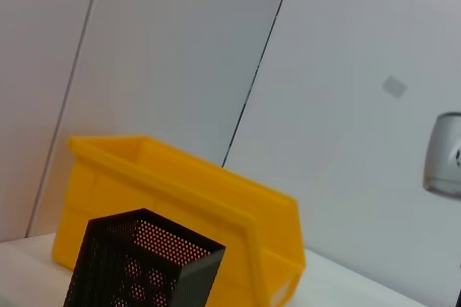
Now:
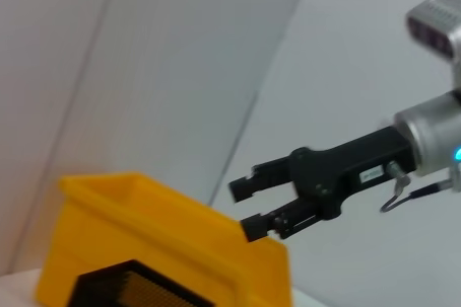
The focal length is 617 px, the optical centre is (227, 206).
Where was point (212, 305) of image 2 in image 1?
[223, 247]
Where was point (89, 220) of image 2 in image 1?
[100, 178]
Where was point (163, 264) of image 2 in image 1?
[175, 217]
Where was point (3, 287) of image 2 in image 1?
[21, 249]
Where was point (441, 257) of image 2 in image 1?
[453, 208]
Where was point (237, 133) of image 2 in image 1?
[243, 96]
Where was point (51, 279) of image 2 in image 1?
[66, 238]
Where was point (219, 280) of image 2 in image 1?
[230, 228]
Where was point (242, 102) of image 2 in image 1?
[246, 65]
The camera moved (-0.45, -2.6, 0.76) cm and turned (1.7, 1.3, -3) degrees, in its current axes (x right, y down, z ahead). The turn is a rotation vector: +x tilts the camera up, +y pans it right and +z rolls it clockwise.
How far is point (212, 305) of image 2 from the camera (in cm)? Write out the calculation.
In image 1: (223, 247)
Lens distortion: small
Corrected for the turn = (223, 247) rotated by (-1.7, -1.3, 3) degrees = (206, 265)
Disparity in y = 265 - 305 = -40 px
Pixels from centre = 265 - 206 = 59 px
Depth = (focal length * move down - pixels from centre * move ahead) / disparity = (617 * (-2.6) - 59 * 0.76) / (-40) = (-1604.2 - 44.84) / (-40) = -1649.04 / (-40) = 41.2 cm
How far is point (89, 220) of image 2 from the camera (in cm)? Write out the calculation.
In image 1: (100, 178)
Lens distortion: small
Corrected for the turn = (100, 178) rotated by (-1.7, -1.3, 3) degrees = (87, 189)
Disparity in y = 189 - 220 = -31 px
Pixels from centre = 189 - 206 = -17 px
Depth = (focal length * move down - pixels from centre * move ahead) / disparity = (617 * (-2.6) - (-17) * 0.76) / (-31) = (-1604.2 - (-12.92)) / (-31) = -1591.28 / (-31) = 51.3 cm
